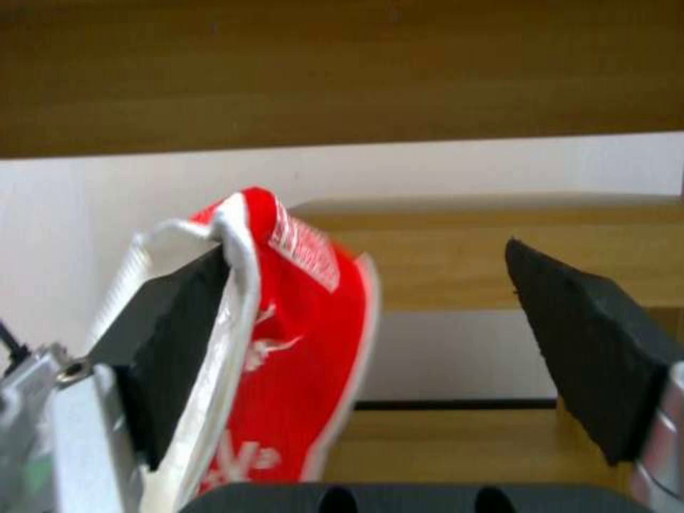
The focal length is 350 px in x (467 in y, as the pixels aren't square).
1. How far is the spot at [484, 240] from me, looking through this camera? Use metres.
Maybe 0.393 m.
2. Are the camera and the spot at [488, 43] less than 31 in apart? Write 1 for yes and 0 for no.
1
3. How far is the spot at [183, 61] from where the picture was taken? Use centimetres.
It's about 56.9 cm away.
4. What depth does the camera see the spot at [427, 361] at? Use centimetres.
Estimated at 89.1 cm.
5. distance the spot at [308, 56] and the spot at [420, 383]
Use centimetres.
approx 64.8 cm
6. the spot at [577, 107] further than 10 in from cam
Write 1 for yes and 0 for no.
1
